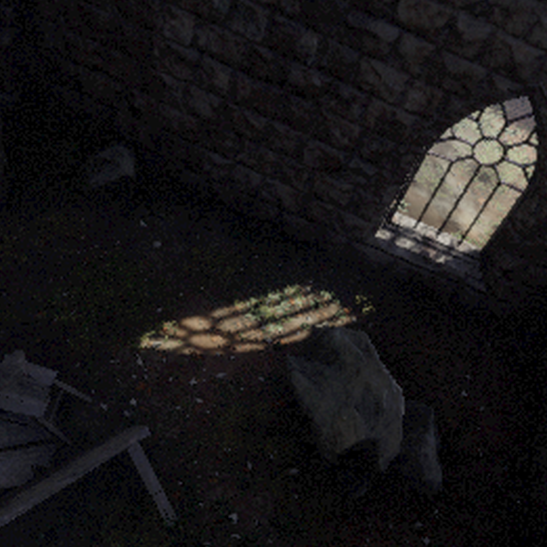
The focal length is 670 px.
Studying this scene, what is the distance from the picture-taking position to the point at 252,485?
769cm

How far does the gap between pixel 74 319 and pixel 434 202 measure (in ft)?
21.6

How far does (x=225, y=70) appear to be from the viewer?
342 inches

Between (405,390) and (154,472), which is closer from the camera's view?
(154,472)

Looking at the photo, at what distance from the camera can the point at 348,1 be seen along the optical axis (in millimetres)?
7502

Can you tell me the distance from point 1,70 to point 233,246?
3.84 metres

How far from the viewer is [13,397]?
7.26 m

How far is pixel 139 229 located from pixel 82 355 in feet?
7.15

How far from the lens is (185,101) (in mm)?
9239

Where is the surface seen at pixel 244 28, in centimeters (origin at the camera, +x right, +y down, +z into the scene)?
(-30, -296, 819)

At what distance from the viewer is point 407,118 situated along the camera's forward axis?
8244mm

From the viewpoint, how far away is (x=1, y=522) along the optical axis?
254 inches

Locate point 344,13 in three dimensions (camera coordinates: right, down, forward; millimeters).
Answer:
(858, -2986, 7618)

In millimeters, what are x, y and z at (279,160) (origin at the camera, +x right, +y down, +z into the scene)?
(148, -1580, 9391)

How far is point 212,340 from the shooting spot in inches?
349

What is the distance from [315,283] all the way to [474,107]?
11.5 ft

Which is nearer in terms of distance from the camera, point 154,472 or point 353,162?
point 154,472

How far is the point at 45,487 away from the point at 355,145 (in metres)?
5.33

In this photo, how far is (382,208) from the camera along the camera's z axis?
370 inches

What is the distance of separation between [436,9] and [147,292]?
499 cm
